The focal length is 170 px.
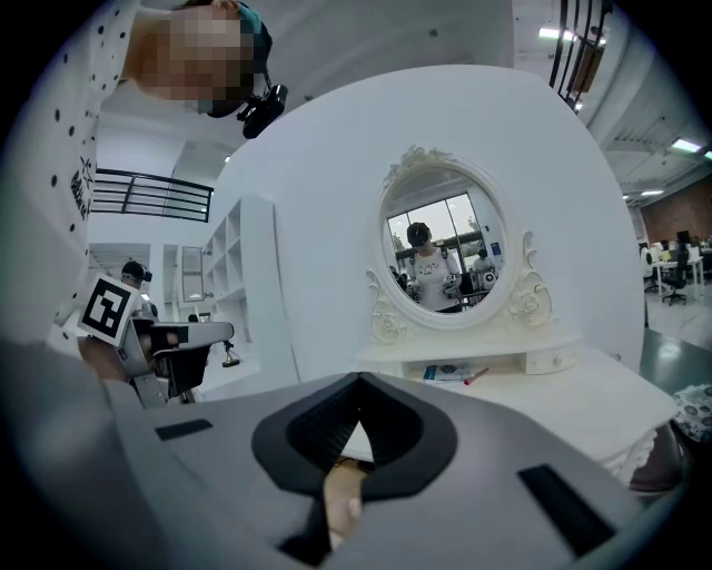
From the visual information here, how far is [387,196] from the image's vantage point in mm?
632

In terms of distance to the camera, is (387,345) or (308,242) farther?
(308,242)

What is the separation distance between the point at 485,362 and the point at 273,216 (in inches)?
57.63

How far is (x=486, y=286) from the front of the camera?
1.651ft

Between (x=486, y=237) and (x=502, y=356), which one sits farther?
(x=486, y=237)

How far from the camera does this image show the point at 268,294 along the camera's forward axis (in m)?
1.003

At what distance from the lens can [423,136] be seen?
548 millimetres

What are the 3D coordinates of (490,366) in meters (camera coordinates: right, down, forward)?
(0.431, 0.255, 0.435)

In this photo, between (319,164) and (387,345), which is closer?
(387,345)

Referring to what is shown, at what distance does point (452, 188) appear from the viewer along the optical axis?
0.538 m

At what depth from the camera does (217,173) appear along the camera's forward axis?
7.721ft

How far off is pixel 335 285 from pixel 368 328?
0.271 metres

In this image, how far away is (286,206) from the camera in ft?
3.403

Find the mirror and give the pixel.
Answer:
(439, 247)

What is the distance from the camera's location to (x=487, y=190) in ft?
1.478

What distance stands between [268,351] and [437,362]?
0.928 m

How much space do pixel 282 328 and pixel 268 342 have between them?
127 millimetres

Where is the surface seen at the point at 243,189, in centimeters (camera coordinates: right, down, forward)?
(-125.2, -108.0, 147.7)
